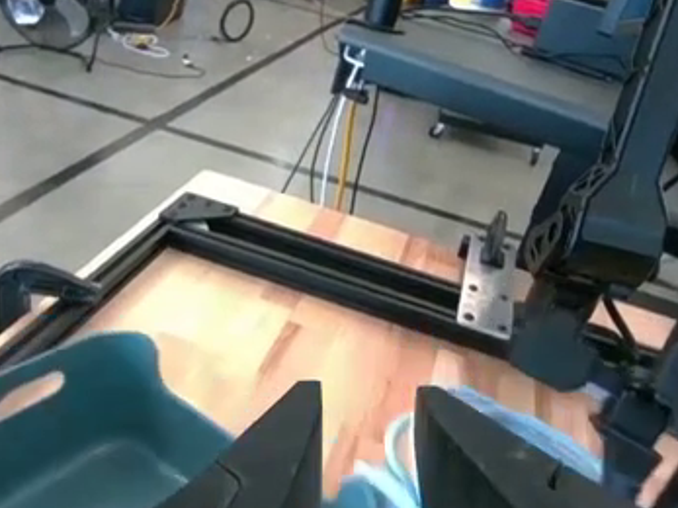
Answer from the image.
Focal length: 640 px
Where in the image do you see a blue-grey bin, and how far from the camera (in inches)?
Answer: (53, 440), 14.4in
